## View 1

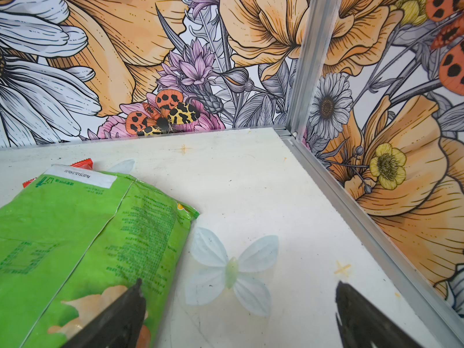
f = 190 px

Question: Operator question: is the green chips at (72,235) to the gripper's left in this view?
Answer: yes

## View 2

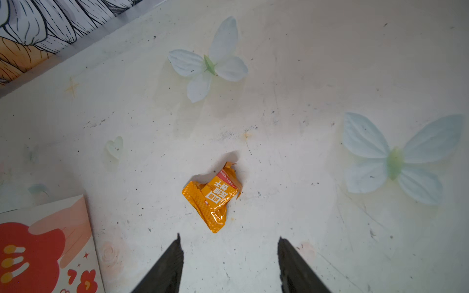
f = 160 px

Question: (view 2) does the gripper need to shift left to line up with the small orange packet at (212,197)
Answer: yes

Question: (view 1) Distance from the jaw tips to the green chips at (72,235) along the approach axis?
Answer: 71 millimeters

